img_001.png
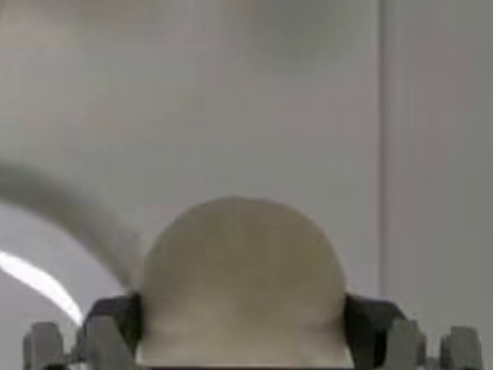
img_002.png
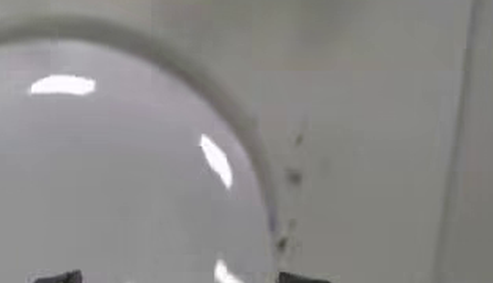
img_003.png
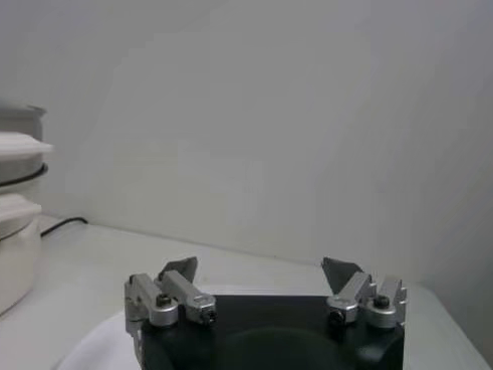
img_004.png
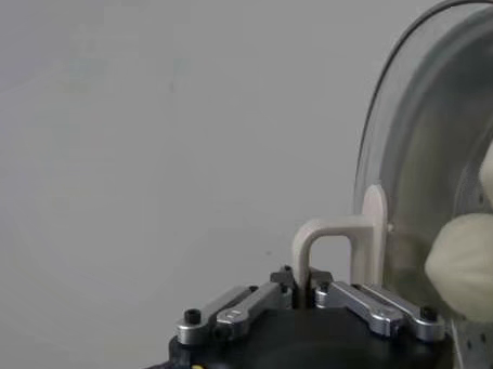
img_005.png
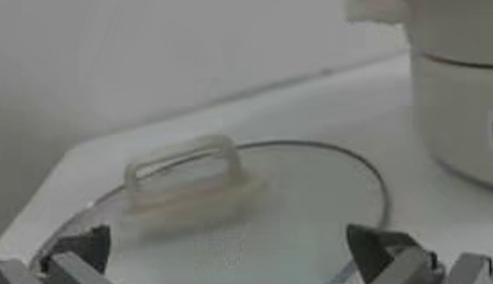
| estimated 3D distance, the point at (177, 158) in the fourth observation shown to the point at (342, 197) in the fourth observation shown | 231mm |
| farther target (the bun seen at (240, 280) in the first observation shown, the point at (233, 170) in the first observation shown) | the point at (233, 170) in the first observation shown |
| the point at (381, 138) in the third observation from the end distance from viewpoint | 522mm |
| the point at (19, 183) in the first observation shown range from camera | 421mm |
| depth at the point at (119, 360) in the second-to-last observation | 528mm |
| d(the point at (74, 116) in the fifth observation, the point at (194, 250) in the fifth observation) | 415mm |
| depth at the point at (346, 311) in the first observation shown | 217mm |
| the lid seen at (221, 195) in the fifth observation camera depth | 450mm |
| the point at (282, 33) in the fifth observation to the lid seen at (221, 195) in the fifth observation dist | 343mm |
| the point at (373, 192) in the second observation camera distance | 451mm |
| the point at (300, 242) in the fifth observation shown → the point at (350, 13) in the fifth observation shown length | 165mm |
